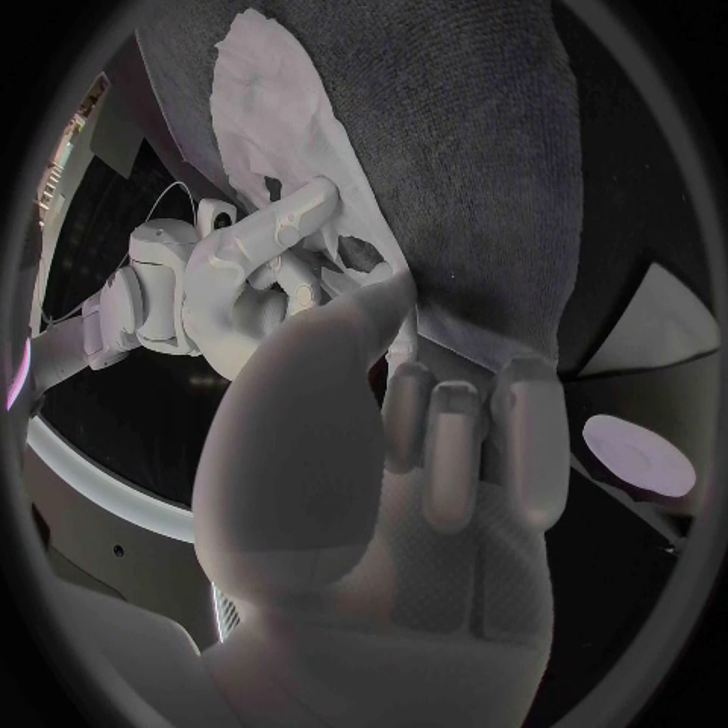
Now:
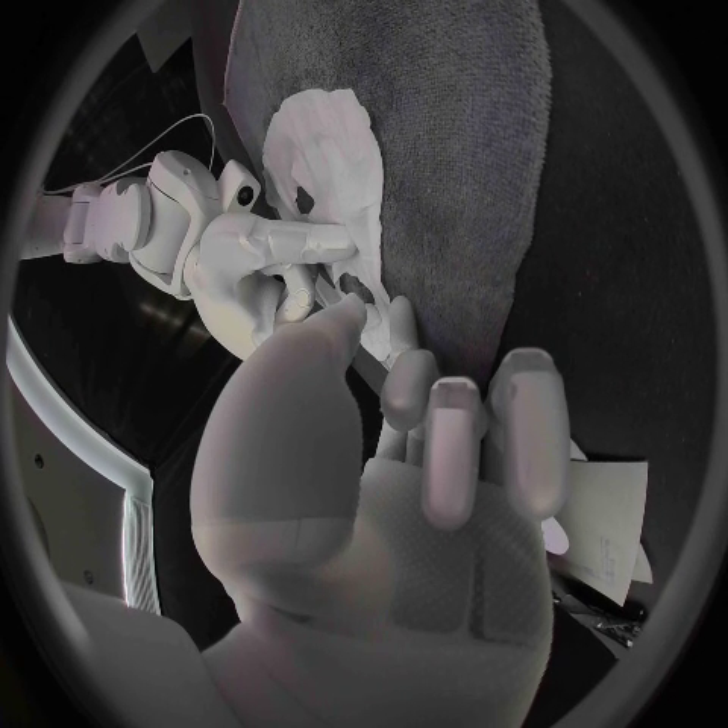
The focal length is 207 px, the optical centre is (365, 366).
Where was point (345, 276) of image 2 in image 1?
[342, 244]
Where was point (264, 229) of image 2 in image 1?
[231, 236]
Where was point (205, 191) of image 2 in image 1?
[182, 240]
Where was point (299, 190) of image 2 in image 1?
[266, 182]
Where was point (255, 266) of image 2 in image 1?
[237, 281]
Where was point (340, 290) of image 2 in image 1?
[346, 268]
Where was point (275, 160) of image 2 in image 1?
[237, 173]
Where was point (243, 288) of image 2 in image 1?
[240, 314]
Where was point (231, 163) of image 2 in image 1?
[202, 202]
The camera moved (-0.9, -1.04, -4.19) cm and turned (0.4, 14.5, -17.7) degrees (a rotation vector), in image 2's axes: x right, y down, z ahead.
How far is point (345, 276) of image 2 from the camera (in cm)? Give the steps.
Same point in image 1: (342, 244)
Lens distortion: too large to triangulate
Estimated depth ≈ 17.3 cm
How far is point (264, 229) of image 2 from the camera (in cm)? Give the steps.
Same point in image 1: (231, 236)
Lens distortion: too large to triangulate
Estimated depth ≈ 11.8 cm
